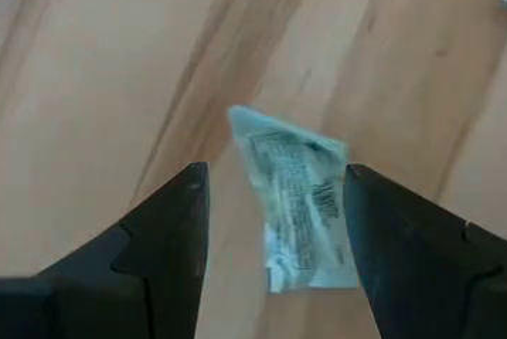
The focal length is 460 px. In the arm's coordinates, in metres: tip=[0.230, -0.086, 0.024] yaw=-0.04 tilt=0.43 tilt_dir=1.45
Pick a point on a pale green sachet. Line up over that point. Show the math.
Pale green sachet: pixel (293, 158)
Going straight down, the gripper lands at: (268, 175)
Offset right in the image ≈ 0.007 m
Offset up in the image ≈ 0.005 m
Image right, in the arm's axes = (cos(yaw), sin(yaw)) = (cos(-0.04), sin(-0.04)) = (0.999, -0.040)
Image up, in the arm's axes = (-sin(yaw), cos(yaw)) = (0.040, 0.999)
Move = offset right × image right + offset up × image up = 0.007 × (0.999, -0.040) + 0.005 × (0.040, 0.999) = (0.007, 0.005) m
Goal = tip + move = (0.230, -0.086) + (0.007, 0.005) = (0.237, -0.081) m
Distance to move = √(0.007² + 0.005²) = 0.009 m
Lined up to begin with (within 0.02 m)? 0.009 < 0.02, so yes
